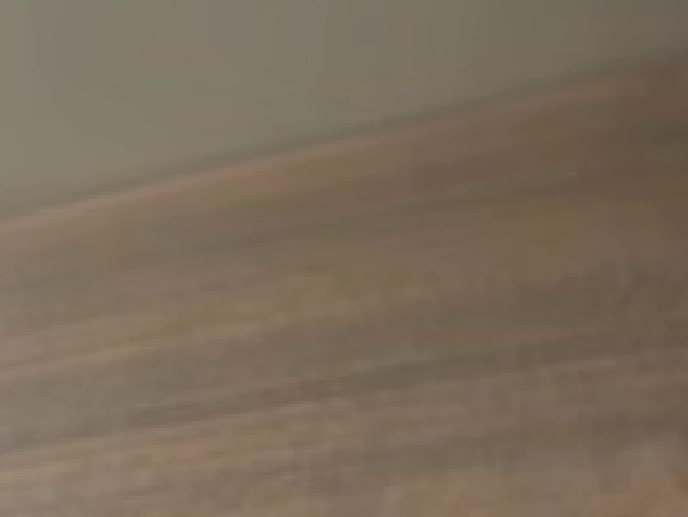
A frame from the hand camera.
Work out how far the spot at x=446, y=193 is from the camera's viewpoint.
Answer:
About 21.5 in.
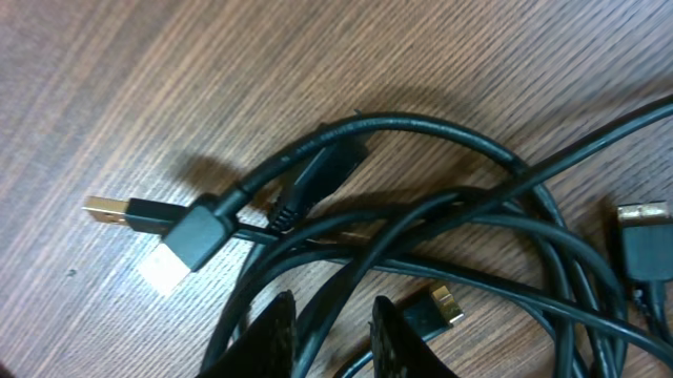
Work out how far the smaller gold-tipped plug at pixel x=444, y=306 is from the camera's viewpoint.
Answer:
About 4.9 in.
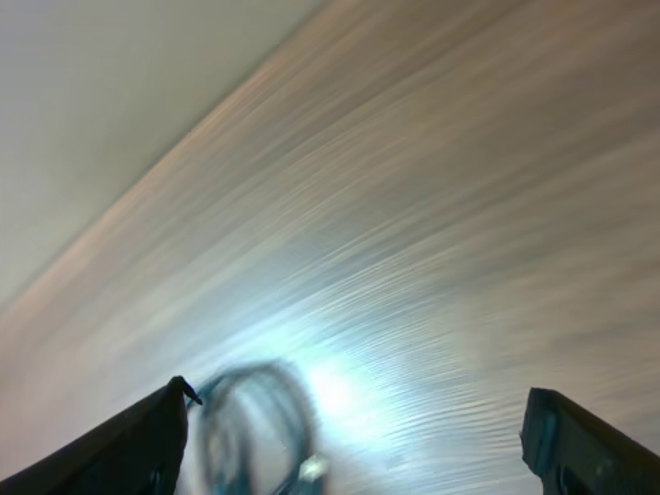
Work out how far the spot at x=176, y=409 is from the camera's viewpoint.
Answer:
About 3.6 in.
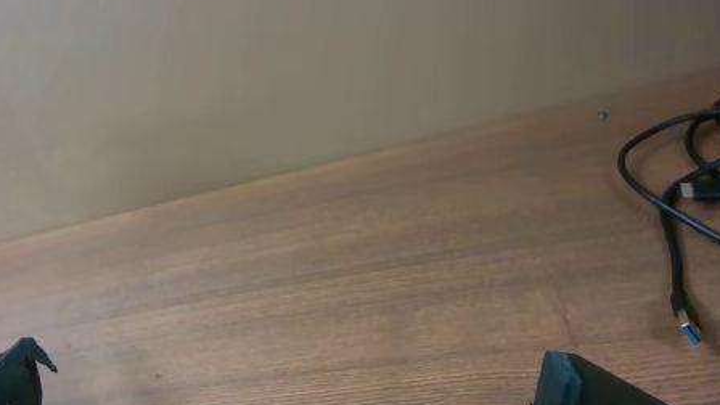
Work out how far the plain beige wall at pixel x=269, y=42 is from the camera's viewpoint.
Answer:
About 22.7 in.
